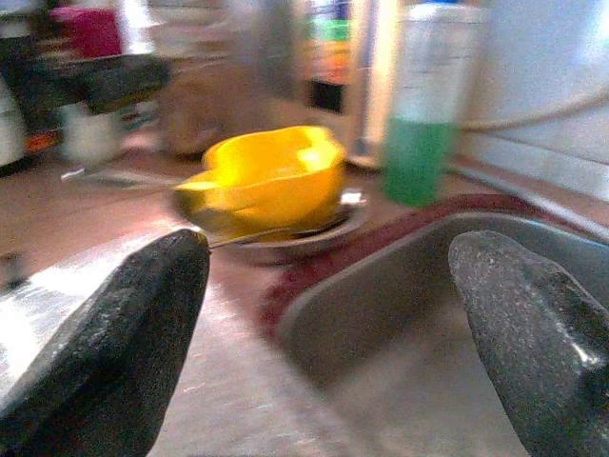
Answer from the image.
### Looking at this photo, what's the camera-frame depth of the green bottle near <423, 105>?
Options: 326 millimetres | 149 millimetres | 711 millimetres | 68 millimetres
326 millimetres

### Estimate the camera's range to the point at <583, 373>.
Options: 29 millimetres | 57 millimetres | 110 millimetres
57 millimetres

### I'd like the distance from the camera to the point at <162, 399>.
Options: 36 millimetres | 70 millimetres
70 millimetres

